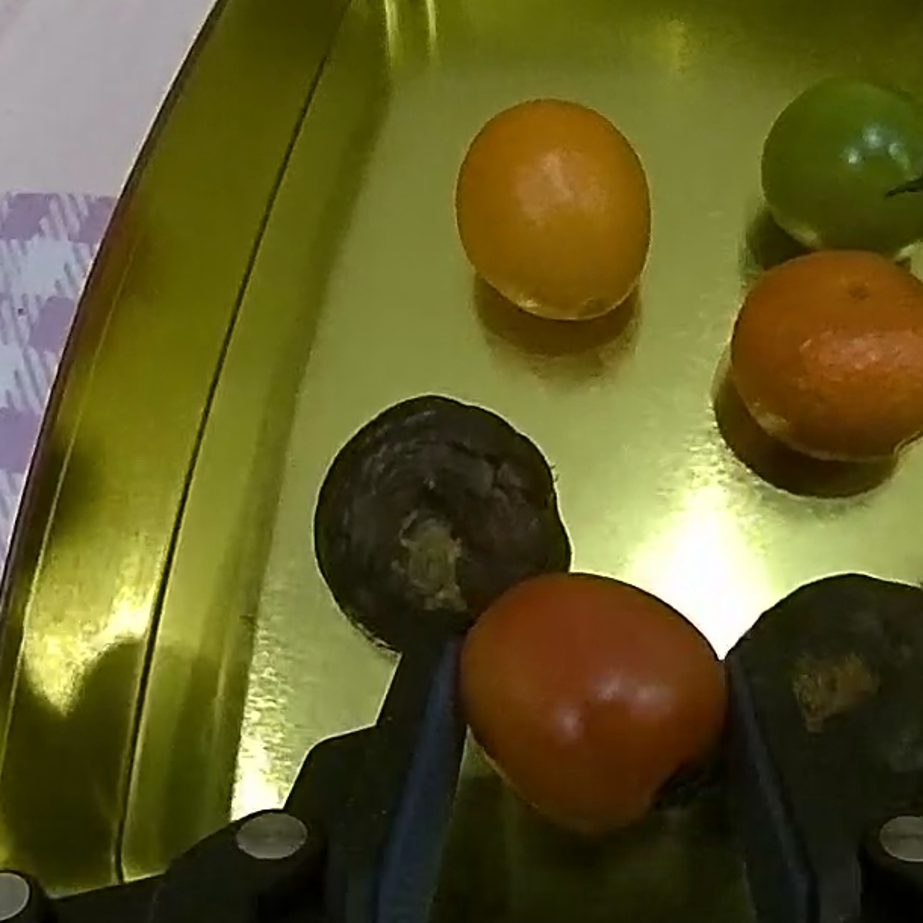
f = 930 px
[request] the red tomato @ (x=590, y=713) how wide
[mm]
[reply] around 29 mm
